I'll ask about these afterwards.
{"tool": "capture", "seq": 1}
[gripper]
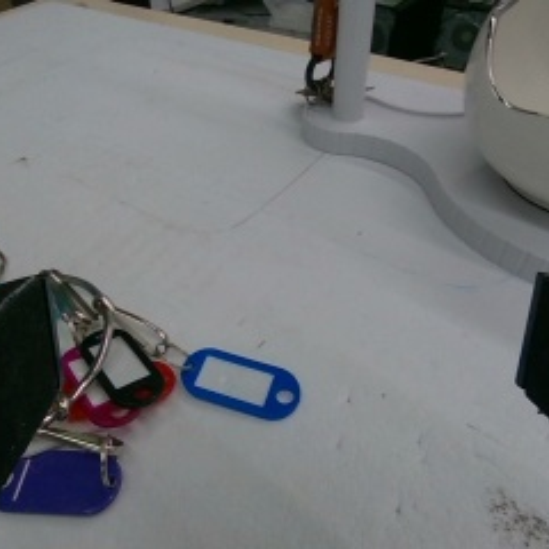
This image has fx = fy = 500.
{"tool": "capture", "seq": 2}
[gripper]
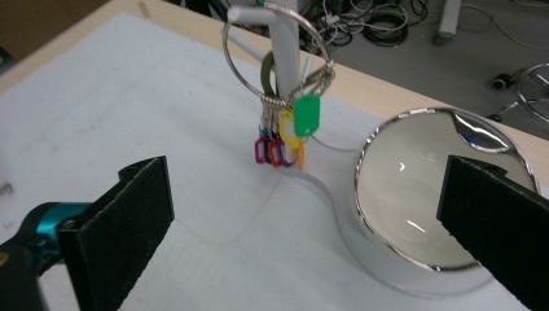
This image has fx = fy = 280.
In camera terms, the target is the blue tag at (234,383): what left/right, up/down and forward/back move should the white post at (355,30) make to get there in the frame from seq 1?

Left: 0.069m, down: 0.182m, back: 0.088m

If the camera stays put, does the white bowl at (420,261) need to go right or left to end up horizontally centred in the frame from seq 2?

Left

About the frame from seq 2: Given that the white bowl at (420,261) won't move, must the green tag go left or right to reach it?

Right

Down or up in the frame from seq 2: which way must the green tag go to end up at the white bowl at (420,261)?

Down

